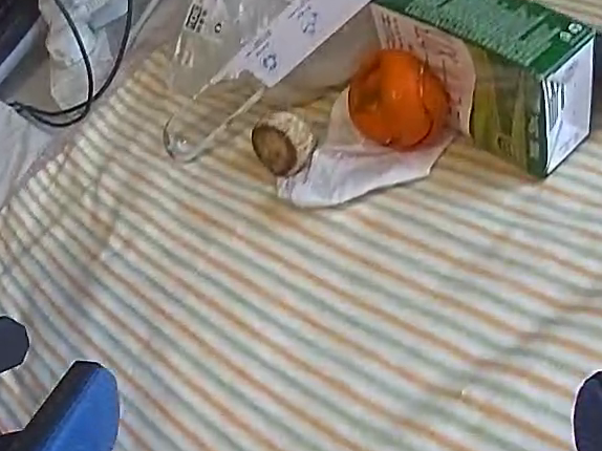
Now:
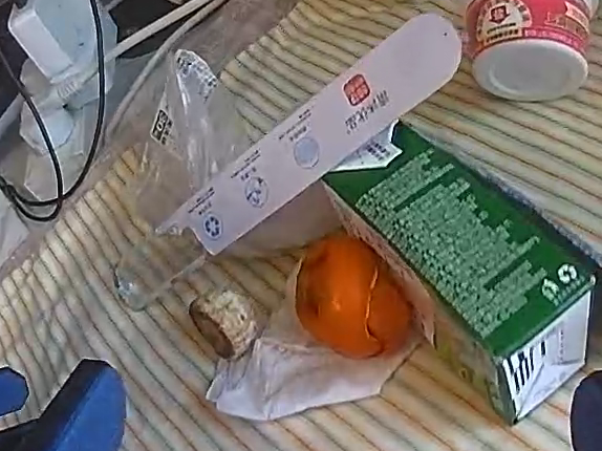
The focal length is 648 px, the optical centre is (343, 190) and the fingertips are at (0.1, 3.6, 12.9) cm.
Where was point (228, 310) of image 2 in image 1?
[291, 123]
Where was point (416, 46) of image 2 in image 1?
out of view
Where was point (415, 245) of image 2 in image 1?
[459, 23]
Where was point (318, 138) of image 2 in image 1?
out of view
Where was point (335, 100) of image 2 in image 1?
out of view
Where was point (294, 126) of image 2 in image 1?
out of view
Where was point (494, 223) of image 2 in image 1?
[514, 8]
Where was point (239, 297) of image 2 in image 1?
[297, 117]
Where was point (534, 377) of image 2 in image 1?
[557, 128]
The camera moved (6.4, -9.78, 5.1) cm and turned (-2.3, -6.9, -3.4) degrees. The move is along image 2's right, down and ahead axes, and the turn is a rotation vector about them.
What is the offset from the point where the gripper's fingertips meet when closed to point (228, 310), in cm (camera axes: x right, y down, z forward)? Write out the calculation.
In image 1: (291, 123)
Lens distortion: small
With the camera's turn undone = (291, 123) rotated by (2.3, 6.9, 3.4) degrees = (374, 96)
Shift in y = 96 - 310 = -214 px
Pixels from centre = 96 - 190 = -94 px
Depth = (focal length * move down - pixels from centre * move ahead) / shift = (648 * (-9.78) - (-94) * 5.1) / (-214) = (-6337.44 - (-479.4)) / (-214) = -5858.04 / (-214) = 27.4 cm
Right of the camera: about -5.0 cm
Down from the camera: about 5.2 cm
From the fingertips = (right, down, depth) - fingertips = (-5.0, 5.2, 27.4) - (0.1, 3.6, 12.9) = (-5.1, 1.6, 14.5) cm
Between the fingers? no
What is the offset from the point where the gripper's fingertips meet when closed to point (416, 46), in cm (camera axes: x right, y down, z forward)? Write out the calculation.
In image 1: out of view, so can't triangulate
Estimated depth: about 22.0 cm
Right of the camera: about 2.6 cm
Down from the camera: about -5.0 cm
From the fingertips = (right, down, depth) - fingertips = (2.6, -5.0, 22.0) - (0.1, 3.6, 12.9) = (2.5, -8.6, 9.1) cm
Between the fingers? no
